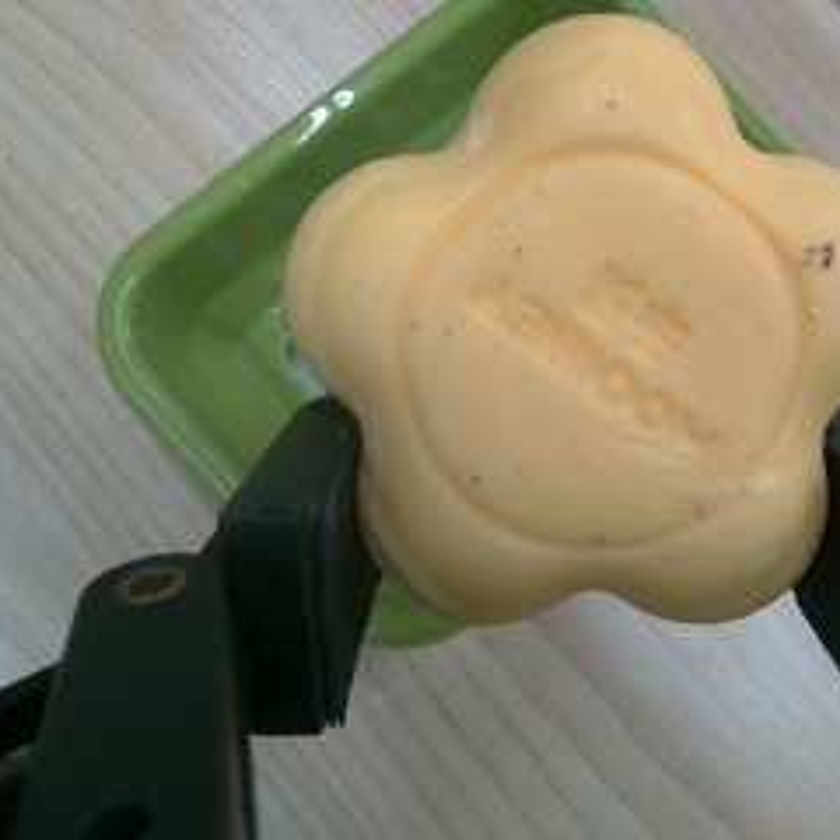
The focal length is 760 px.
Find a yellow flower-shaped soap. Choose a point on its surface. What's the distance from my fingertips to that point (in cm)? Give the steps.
Where the fingertips would meet: pixel (594, 463), depth ≈ 11.2 cm
Yellow flower-shaped soap: pixel (600, 288), depth ≈ 6.7 cm
Ahead = object depth - fingertip depth = 6.7 - 11.2 = -4.5 cm
Right of the fingertips ≈ -0.3 cm
Down from the fingertips ≈ -1.8 cm
Distance = √(ahead² + right² + down²) = √((-4.5)² + (-0.3)² + (-1.8)²) = 4.9 cm
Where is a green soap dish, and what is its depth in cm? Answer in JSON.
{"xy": [194, 337], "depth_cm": 14.8}
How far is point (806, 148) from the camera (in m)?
0.195
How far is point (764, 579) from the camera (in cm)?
7.1
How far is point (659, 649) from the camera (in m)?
0.172
